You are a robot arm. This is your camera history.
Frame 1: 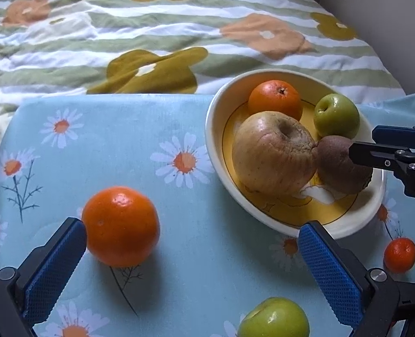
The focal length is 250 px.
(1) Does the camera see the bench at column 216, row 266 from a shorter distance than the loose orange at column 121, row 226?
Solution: No
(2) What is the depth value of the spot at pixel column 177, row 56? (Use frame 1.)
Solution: 56.4 centimeters
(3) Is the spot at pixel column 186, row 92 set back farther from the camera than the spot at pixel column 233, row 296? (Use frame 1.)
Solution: Yes
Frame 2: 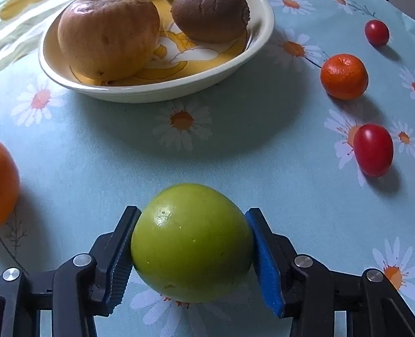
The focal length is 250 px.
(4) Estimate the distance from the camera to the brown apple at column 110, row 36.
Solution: 12.3 centimeters
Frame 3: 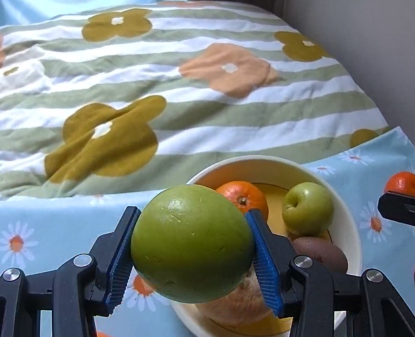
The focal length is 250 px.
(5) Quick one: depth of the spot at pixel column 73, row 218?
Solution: 23.4 centimeters
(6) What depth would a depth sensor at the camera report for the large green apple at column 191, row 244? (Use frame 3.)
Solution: 8.4 centimeters
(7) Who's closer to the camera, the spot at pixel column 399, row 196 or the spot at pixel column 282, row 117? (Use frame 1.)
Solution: The spot at pixel column 282, row 117
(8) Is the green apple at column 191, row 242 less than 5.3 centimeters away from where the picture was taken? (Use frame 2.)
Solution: No
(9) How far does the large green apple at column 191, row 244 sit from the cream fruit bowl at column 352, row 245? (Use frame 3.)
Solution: 21.7 centimeters
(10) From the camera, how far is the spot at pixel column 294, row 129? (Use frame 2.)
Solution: 16.4 centimeters
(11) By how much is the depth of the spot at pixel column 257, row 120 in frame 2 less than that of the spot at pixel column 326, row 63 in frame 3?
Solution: 59.7 centimeters
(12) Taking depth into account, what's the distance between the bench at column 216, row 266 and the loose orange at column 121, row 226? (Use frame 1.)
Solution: 8.7 centimeters
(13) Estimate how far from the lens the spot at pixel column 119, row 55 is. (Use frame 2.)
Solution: 13.4 centimeters
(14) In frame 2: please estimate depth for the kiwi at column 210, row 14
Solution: 16.4 centimeters
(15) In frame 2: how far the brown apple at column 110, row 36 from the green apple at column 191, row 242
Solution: 12.0 centimeters
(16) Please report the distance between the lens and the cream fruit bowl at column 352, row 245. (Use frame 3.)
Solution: 22.3 centimeters
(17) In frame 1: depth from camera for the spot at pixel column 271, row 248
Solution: 20.9 centimeters
